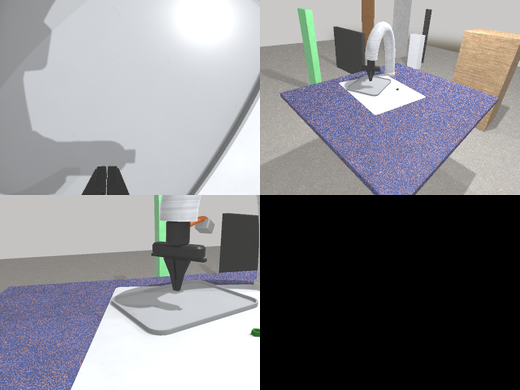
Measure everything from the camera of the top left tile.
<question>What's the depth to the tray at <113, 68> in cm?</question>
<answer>15.8</answer>
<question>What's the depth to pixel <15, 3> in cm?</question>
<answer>13.7</answer>
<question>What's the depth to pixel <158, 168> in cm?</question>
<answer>18.8</answer>
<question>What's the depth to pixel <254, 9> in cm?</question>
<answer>14.5</answer>
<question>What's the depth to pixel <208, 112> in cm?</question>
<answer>17.2</answer>
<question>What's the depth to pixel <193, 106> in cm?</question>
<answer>17.0</answer>
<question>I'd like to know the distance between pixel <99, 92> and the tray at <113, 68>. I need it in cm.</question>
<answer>2.1</answer>
